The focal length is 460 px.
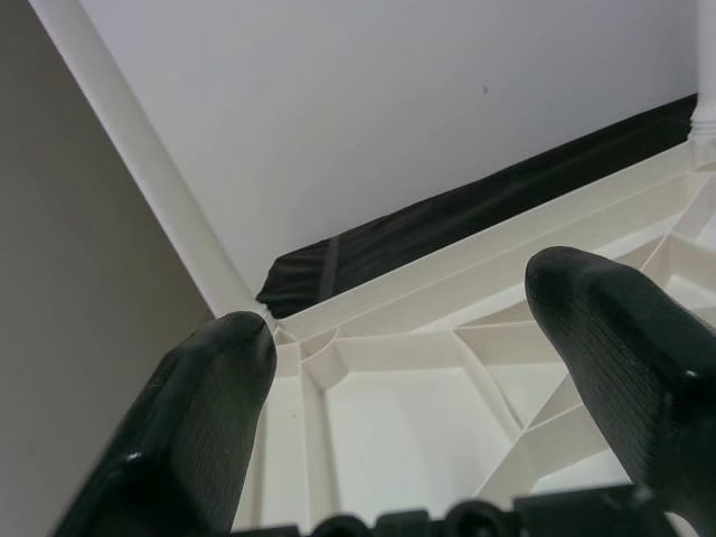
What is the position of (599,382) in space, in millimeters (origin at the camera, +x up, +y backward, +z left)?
(-19, -76, -40)

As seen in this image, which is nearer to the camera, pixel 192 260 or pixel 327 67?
pixel 192 260

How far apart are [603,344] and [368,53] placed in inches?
21.97

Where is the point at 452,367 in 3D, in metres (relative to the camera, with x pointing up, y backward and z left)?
(-0.062, -0.282, -0.056)

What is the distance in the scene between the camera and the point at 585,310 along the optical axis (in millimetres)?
78

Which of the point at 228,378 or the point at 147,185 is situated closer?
the point at 228,378

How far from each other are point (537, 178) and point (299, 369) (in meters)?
0.347

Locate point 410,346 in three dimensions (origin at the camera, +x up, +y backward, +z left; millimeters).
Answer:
(-51, -292, -31)

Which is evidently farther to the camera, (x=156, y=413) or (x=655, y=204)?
(x=655, y=204)

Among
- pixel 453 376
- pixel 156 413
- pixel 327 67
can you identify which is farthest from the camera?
pixel 327 67

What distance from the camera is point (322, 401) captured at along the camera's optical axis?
0.970 feet

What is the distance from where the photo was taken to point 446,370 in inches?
11.08

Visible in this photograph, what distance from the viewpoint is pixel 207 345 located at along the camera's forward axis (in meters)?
0.078

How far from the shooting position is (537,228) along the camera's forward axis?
13.81 inches

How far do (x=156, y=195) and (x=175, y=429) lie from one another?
0.281 m

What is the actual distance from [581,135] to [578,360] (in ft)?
2.027

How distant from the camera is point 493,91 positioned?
23.11 inches

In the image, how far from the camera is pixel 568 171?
49.8 centimetres

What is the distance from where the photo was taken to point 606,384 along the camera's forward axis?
73mm

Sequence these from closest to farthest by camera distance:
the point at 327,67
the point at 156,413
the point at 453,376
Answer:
the point at 156,413
the point at 453,376
the point at 327,67

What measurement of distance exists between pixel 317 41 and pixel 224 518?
22.29 inches

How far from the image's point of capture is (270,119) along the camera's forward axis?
1.954 ft

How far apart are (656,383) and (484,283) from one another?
0.945 feet
